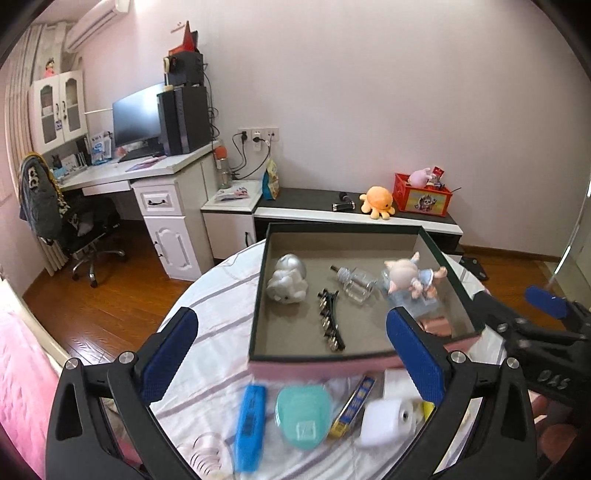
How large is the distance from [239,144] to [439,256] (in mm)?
1292

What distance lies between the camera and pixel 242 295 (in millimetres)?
321

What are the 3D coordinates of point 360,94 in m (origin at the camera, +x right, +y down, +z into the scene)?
(0.394, -0.837, 1.038)

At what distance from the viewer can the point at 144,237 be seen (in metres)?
1.697

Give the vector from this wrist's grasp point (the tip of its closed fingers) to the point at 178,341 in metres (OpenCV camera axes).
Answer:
(-0.048, 0.008, -0.047)

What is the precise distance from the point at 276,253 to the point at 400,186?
1100 millimetres

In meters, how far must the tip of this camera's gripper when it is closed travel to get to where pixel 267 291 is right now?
0.171

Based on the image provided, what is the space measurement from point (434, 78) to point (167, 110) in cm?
150.5

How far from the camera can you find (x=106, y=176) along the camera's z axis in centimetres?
94.6

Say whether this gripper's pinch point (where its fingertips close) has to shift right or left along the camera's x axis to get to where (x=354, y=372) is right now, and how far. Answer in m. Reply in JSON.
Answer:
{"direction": "right", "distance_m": 0.068}

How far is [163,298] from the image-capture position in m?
1.191

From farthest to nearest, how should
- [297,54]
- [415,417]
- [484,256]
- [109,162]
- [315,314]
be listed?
[484,256] → [109,162] → [297,54] → [315,314] → [415,417]

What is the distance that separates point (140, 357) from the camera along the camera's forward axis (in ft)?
0.204

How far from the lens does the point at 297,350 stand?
0.813 ft

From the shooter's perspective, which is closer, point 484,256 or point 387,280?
point 387,280

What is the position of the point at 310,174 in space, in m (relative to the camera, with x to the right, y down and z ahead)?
(0.127, -0.424, 1.366)

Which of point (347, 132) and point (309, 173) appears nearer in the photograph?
point (347, 132)

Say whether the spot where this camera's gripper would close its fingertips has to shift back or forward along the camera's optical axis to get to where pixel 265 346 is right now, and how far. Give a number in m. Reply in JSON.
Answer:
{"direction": "forward", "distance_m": 0.119}

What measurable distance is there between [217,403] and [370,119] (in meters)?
1.389

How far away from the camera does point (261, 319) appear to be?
259 millimetres

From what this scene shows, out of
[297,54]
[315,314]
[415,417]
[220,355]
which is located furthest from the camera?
[297,54]

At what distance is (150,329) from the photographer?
100.7 centimetres

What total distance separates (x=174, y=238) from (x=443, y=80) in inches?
71.58

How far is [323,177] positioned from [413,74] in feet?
2.918

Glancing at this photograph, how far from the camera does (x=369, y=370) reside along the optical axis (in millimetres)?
205

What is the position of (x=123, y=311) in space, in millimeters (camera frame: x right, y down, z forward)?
(-1024, 418, 1075)
